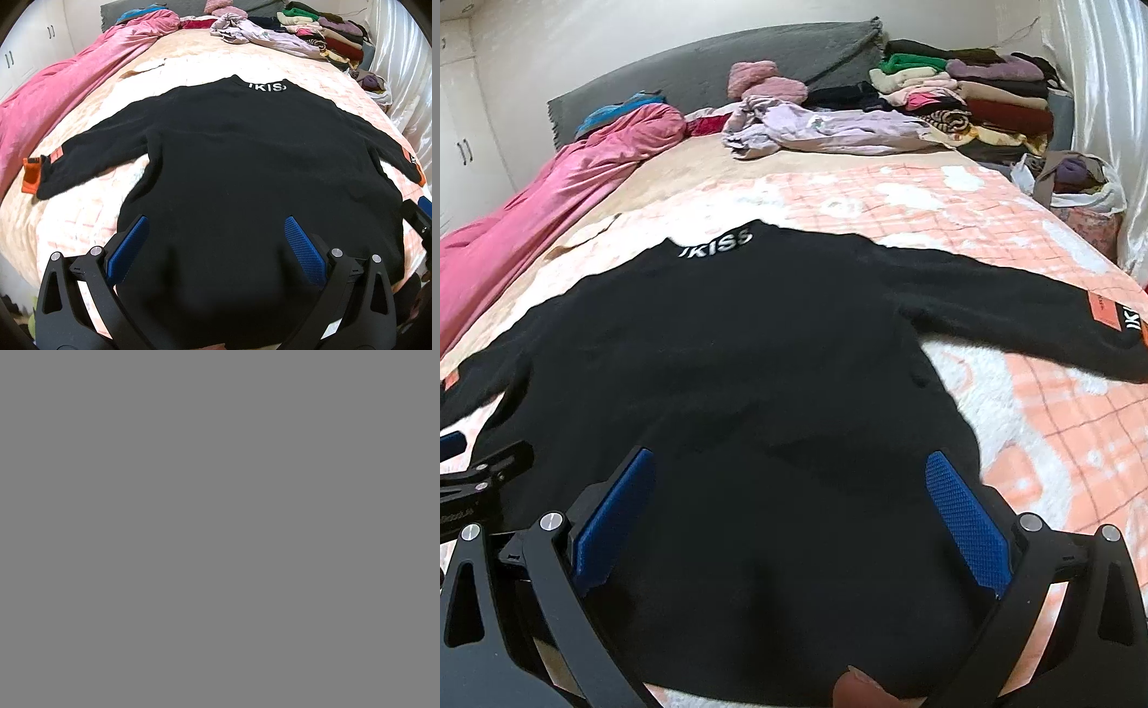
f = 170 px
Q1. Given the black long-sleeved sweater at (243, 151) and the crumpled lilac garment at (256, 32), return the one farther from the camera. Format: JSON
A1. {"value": "crumpled lilac garment"}

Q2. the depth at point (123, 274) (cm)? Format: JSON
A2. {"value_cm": 6.6}

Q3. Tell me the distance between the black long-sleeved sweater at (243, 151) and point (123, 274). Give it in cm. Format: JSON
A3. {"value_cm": 19.2}

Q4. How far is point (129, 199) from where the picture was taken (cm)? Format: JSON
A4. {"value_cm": 16.1}

